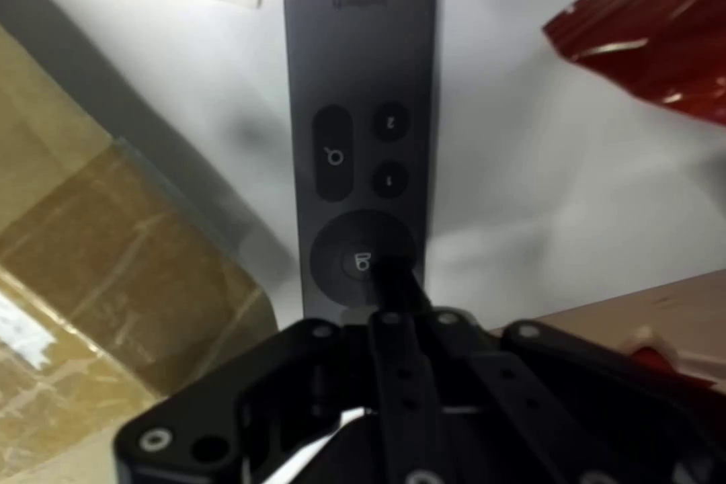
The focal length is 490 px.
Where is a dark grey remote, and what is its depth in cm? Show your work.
Pixel: (359, 74)
Edges: (294, 161), (435, 160)
Apparent span = √((435 − 294)² + (161 − 160)²) = 141 px
True span ≈ 4.9 cm
Distance from the camera = focal length × true span ÷ apparent span = 490 × 4.9 ÷ 141 = 17.0 cm
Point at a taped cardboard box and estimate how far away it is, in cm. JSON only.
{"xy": [68, 268], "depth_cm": 10.9}
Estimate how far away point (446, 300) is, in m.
0.195
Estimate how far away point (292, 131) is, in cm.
16.3
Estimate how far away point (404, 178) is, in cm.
17.0
